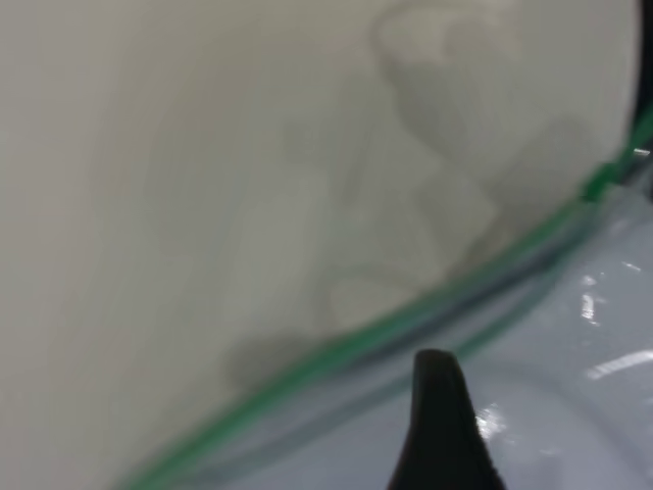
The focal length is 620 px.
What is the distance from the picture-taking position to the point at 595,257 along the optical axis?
1.013 ft

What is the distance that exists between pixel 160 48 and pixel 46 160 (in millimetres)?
82

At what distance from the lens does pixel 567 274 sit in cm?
30.7

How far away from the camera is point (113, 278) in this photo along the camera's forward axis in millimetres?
311

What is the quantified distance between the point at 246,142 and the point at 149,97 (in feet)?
0.180

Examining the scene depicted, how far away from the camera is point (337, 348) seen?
30.1cm

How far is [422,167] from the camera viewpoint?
0.321m

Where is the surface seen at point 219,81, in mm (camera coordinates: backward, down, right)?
(-326, -89, -59)

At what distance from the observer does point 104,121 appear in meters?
0.325

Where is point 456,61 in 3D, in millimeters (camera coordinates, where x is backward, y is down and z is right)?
(-326, -99, 64)

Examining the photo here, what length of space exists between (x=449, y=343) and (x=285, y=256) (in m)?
0.091

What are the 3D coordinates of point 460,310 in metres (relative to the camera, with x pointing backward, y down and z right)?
(-0.305, 0.028, 0.062)

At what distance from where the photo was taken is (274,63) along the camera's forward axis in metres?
0.328

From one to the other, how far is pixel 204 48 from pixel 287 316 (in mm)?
146

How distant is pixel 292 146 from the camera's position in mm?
323

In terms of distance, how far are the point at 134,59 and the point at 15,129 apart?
7.1 centimetres

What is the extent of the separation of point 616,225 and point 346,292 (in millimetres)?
137

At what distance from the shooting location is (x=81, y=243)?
0.315 m
